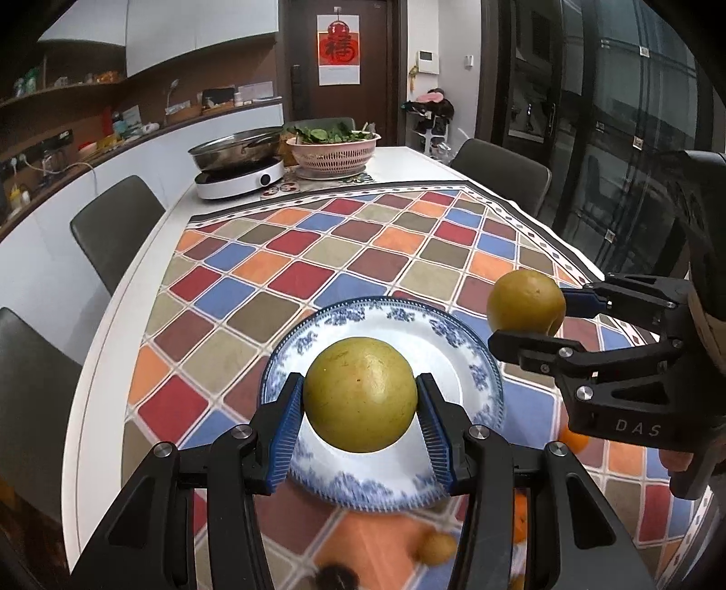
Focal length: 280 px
depth from camera for the yellow-green fruit at pixel [359, 388]
Answer in inches. Roughly is fine.
Answer:
4 inches.
Camera-to-steel pot range? Answer in inches. Roughly is fine.
Answer:
21 inches.
Give me the range from the camera to the blue-rimmed white plate. Answer in inches. Roughly is fine.
Answer:
7 inches.
